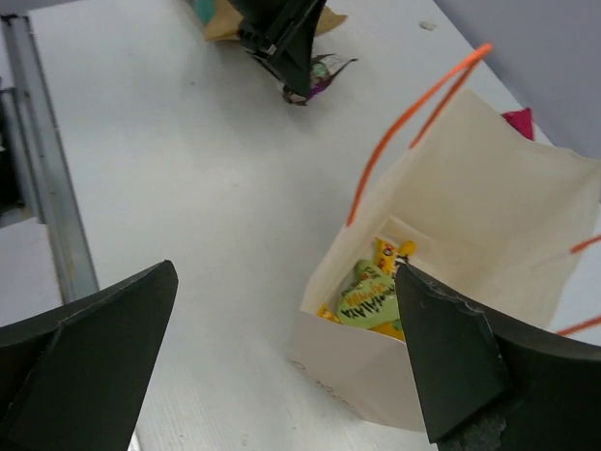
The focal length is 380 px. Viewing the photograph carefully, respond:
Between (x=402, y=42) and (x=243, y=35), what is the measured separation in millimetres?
364

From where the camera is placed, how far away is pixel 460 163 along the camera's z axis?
1.060 feet

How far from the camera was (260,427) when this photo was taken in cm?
41.0

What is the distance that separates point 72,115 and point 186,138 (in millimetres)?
177

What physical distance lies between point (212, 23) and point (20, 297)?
429 millimetres

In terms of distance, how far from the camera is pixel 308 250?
0.500 metres

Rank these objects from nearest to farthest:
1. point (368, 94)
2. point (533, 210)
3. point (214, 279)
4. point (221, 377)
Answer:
point (533, 210) < point (221, 377) < point (214, 279) < point (368, 94)

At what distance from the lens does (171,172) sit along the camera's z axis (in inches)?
21.05

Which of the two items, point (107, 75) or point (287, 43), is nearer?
point (287, 43)

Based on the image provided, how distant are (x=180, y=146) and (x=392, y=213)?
319mm

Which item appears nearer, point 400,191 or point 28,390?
point 28,390

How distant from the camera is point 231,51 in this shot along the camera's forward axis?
0.638 metres

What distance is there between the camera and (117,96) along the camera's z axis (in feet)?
1.914

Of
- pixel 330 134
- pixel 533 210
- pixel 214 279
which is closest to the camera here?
pixel 533 210

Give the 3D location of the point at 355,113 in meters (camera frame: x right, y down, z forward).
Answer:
(0.086, -0.177, 0.601)

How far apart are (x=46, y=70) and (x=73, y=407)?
26.82 inches

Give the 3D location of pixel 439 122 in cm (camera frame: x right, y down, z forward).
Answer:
(10.7, -8.0, 29.2)

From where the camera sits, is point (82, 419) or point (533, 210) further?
point (533, 210)

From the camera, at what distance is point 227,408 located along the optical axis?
1.365ft

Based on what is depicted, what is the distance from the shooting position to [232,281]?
47.6 cm

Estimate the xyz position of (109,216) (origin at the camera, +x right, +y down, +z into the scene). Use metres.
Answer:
(-0.253, -0.011, 0.501)

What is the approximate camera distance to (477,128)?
28.5cm

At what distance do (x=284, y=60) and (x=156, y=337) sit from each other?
0.367m
